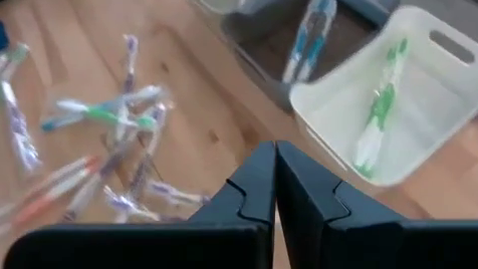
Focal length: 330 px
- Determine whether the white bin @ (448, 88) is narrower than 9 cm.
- No.
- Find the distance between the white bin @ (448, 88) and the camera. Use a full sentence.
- The white bin @ (448, 88) is at a depth of 40.0 cm.
